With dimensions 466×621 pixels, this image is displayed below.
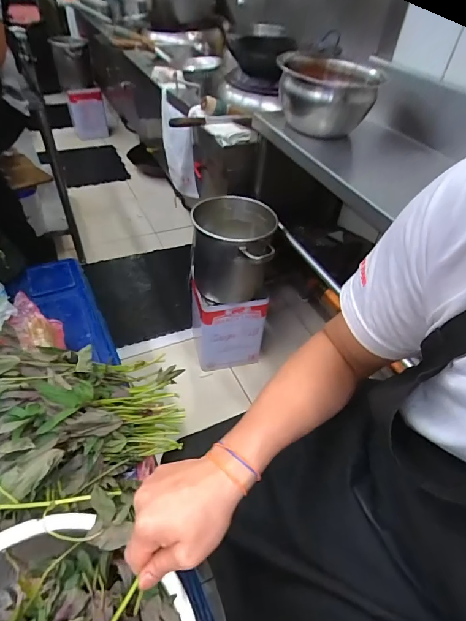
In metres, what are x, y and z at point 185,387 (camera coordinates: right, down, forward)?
(-0.177, 0.286, 1.368)

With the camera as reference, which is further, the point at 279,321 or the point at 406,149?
the point at 279,321

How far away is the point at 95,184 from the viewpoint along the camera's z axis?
231.6cm

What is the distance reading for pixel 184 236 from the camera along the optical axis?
205.2 centimetres

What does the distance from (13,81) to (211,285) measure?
758 millimetres

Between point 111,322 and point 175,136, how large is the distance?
31.12 inches

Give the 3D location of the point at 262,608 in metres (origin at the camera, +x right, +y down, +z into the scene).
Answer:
(0.039, 0.388, 0.478)

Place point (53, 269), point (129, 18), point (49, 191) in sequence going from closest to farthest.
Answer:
point (53, 269) < point (49, 191) < point (129, 18)

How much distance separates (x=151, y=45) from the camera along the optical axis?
190.3cm

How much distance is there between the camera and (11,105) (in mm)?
966

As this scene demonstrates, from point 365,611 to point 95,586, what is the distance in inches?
12.84

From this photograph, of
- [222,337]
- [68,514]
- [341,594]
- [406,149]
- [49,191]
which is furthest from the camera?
[49,191]

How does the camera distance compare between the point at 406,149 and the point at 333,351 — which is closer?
the point at 333,351

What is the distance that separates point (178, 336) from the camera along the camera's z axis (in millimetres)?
1553

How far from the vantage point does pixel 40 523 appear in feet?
1.59

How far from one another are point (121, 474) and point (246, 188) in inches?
39.24

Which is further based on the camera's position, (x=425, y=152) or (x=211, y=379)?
(x=211, y=379)

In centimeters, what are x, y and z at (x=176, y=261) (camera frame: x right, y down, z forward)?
(-29.2, -25.7, 191.7)

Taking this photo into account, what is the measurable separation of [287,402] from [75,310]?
25.47 inches

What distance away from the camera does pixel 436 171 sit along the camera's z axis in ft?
3.80

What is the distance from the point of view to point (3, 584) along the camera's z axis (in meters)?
0.50

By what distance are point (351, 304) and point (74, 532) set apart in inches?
18.14

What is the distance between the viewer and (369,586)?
0.39 m
